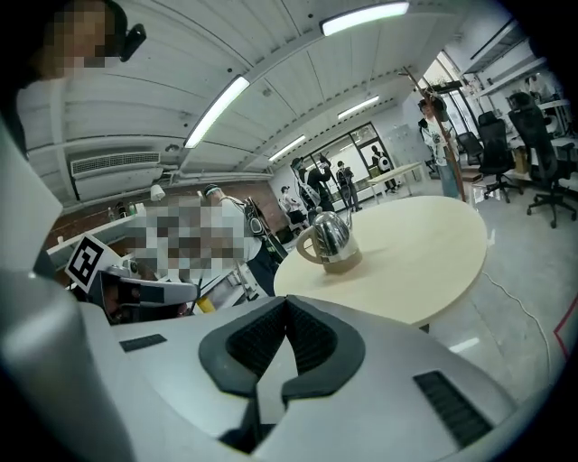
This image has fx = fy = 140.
1. How much distance separates the camera from the spot at (372, 173)? (Unit: m)
about 4.26m
2. I need to know: is the spot at (179, 168) nearer the camera than the spot at (325, 226) is? True or false?
false
3. Which is farther out, the spot at (315, 173) or the spot at (339, 142)?
the spot at (339, 142)
4. How much is the distance from the spot at (199, 163) to the spot at (315, 173)? (Unit: m)
about 2.68m
5. please estimate depth for the spot at (228, 142)
(Unit: m)
about 2.59m
6. Tell me the distance between the camera and the spot at (199, 163). (Unit: m)
about 2.70m
